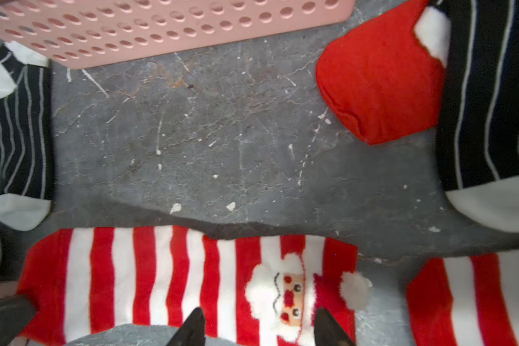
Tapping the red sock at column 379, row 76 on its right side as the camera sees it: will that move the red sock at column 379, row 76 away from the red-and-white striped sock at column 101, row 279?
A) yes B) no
B
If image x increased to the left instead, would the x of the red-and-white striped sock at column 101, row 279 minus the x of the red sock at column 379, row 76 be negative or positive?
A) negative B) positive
B
